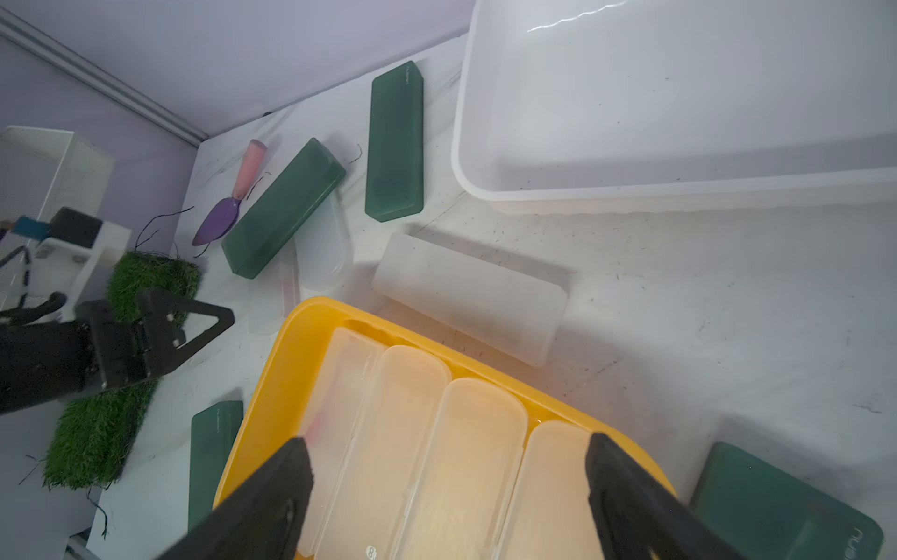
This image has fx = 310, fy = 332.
Suppose a fan blew on the outer green case seen at column 786, row 503 from the side that faces the centre of the picture. Which way would it get pushed, left or right? Right.
What sign is the purple trowel's horizontal offset from centre if rightward counts as positive, positive or negative? Negative.
Gust hitting the outer green case seen at column 786, row 503 on its outward-facing side: would it move right or left in the photo? Left.
